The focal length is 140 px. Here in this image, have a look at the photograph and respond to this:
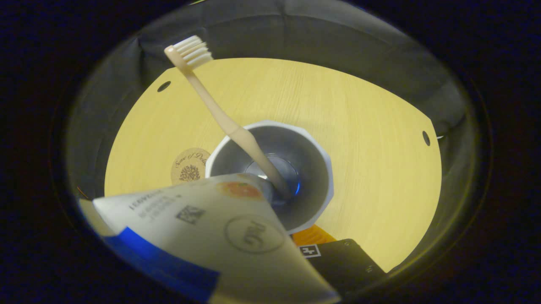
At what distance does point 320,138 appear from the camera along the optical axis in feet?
0.692

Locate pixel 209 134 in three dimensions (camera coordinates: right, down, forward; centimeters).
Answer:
(-10.7, -4.0, 21.4)

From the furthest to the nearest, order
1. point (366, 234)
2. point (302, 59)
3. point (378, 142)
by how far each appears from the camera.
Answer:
1. point (302, 59)
2. point (378, 142)
3. point (366, 234)

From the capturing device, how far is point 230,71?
0.278 m

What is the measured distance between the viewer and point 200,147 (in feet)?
0.678

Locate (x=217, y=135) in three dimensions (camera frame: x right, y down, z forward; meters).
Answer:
(-0.089, -0.038, 0.213)

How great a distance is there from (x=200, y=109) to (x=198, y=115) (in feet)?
0.056

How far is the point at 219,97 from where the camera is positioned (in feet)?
0.803

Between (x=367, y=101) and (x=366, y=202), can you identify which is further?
(x=367, y=101)

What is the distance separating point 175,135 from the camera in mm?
217

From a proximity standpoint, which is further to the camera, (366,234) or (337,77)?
(337,77)

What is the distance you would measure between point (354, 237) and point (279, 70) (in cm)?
42.8

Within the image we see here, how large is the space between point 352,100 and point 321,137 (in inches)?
5.84

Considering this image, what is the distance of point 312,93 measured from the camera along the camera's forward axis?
0.245 meters

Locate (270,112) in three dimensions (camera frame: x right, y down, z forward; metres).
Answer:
(-0.002, -0.086, 0.228)

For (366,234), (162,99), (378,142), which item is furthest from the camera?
(162,99)

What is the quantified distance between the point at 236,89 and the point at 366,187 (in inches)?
12.84

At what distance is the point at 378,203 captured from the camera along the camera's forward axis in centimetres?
16.9

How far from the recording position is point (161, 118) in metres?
0.236

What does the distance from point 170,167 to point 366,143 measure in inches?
14.24

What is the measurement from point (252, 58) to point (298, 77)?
167 mm

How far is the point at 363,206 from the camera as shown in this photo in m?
0.171
